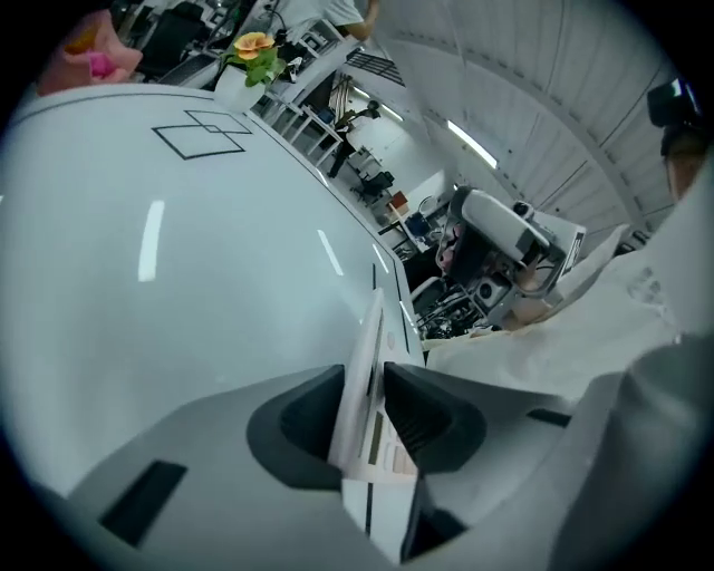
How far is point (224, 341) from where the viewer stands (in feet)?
0.322

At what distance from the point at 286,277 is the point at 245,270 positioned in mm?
43

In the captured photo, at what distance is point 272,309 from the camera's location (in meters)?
0.143

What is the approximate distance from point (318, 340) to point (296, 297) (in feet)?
0.168

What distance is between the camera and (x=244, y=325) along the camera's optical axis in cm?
11.6

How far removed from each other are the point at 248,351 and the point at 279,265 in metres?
0.095

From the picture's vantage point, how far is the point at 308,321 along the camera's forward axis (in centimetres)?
16.9

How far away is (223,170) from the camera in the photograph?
0.521ft

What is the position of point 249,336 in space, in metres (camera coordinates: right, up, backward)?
(-0.086, -0.041, -0.115)

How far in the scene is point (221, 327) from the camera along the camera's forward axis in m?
0.101

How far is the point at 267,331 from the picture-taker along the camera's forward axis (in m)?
0.129

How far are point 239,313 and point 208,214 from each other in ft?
0.345

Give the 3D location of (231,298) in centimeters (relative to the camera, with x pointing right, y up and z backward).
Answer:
(-10.3, -1.2, -11.6)

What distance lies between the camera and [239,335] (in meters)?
0.109
